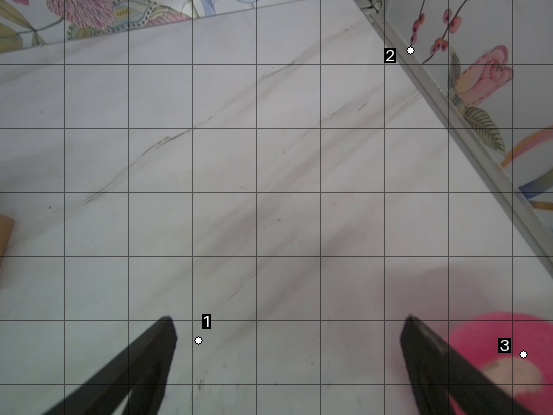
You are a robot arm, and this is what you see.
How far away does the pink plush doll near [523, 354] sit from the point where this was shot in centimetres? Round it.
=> Approximately 10 cm.
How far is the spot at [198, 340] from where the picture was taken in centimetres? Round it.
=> Approximately 17 cm.
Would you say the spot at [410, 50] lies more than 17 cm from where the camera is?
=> Yes.
